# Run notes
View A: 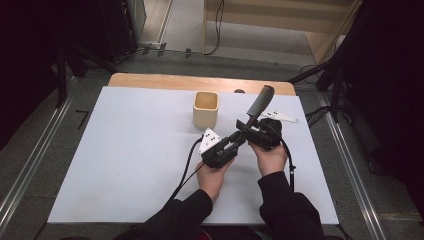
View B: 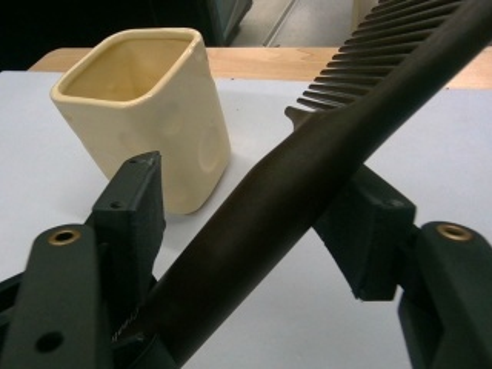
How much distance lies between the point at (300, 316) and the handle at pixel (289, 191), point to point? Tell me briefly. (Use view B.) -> Best guess: 5.7in.
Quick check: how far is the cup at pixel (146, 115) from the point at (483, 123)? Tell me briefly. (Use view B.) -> About 10.0in.
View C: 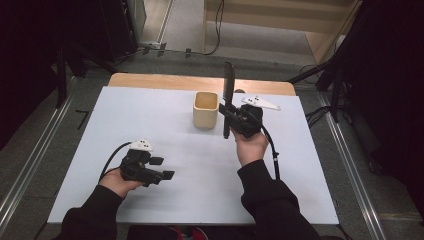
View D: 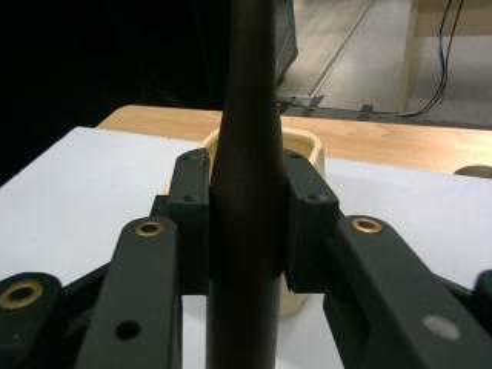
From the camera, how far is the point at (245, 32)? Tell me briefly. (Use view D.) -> Roughly 3.1in.
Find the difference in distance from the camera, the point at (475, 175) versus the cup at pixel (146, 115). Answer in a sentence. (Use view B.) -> That's about 2.5in.
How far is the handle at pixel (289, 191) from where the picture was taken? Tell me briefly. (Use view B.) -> Somewhere near 3.0in.
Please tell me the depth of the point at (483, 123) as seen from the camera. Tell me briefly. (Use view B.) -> Depth: 10.7in.
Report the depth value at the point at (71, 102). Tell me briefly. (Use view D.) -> 45.0in.
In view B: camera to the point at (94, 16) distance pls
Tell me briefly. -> Approximately 49.6in.
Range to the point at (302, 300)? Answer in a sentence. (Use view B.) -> The point at (302, 300) sits about 8.0in away.
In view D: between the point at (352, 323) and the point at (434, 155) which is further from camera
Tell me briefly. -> The point at (434, 155).
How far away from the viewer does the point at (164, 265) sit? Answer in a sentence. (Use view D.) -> I'd say 2.4in.
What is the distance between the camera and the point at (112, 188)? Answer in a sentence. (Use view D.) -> The point at (112, 188) sits about 15.4in away.
